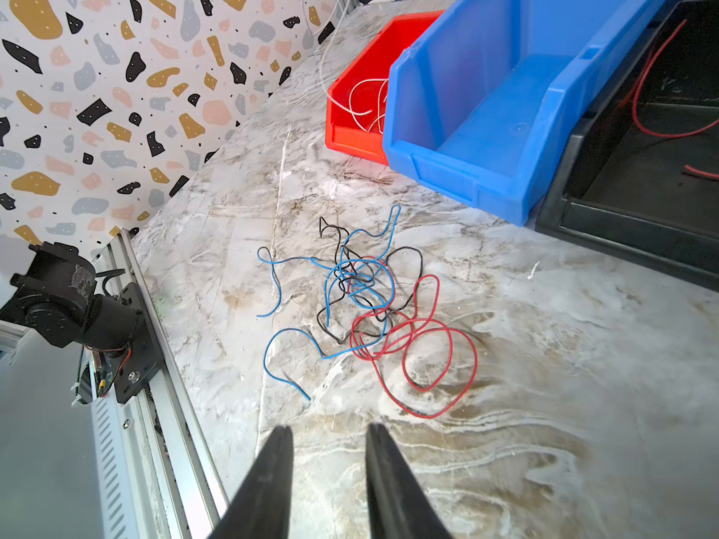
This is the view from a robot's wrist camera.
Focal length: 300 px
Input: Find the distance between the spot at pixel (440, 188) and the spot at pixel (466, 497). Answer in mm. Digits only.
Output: 235
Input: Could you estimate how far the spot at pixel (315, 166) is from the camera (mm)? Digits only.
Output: 452
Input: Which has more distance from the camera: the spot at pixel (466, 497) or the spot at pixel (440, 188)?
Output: spot at pixel (440, 188)
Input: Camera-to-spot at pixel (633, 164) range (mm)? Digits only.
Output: 274
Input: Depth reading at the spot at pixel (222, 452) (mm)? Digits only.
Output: 279
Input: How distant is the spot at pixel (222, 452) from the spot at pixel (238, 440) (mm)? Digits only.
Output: 20
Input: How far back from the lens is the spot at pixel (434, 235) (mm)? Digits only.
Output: 315
